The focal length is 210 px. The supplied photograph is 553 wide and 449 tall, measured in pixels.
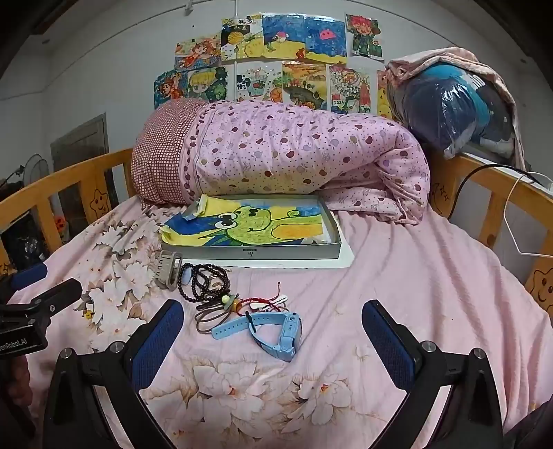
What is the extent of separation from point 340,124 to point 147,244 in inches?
20.88

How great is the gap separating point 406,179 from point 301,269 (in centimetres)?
36.0

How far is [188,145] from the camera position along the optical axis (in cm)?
52.5

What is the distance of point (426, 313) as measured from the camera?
229mm

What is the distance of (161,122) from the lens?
56.7cm

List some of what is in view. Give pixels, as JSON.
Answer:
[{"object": "plastic watch", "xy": [276, 330]}]

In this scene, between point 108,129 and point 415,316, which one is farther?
point 108,129

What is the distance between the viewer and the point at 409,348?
0.062m

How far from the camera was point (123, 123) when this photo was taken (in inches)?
40.64

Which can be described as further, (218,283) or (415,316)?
(218,283)

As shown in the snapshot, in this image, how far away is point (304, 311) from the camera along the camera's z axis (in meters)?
0.274

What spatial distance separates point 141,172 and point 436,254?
2.639 feet

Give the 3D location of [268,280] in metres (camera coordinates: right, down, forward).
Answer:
(-0.006, 0.062, 0.328)

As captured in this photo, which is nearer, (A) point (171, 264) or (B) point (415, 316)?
(B) point (415, 316)

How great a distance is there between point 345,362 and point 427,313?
0.482ft

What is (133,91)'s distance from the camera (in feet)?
3.030

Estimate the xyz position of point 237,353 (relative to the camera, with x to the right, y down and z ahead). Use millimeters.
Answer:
(-41, 130, 218)

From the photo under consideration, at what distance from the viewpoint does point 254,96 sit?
100.7 centimetres
